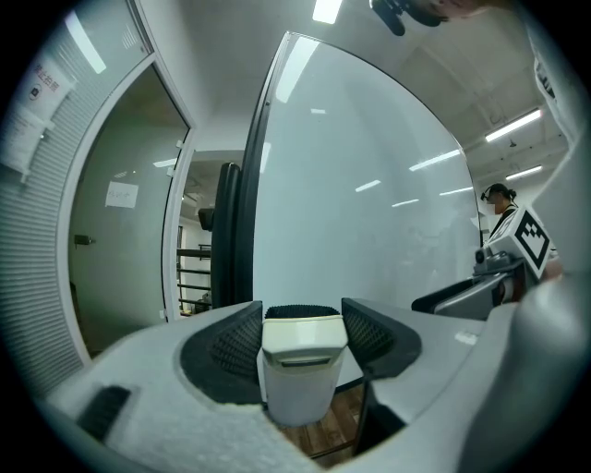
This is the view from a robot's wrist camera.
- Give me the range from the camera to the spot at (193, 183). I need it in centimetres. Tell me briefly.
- From the lens, the spot at (193, 183) is about 324.4 centimetres away.
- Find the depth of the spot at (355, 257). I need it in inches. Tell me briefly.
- The spot at (355, 257) has a depth from the camera of 6.7 inches.
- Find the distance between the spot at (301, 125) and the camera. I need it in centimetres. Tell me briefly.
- In this image, the depth of the spot at (301, 125) is roughly 16.2 centimetres.
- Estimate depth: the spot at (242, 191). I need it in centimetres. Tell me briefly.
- The distance between the lens and the spot at (242, 191) is 13.4 centimetres.
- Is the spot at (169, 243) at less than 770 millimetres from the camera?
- no
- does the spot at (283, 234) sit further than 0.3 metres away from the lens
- no
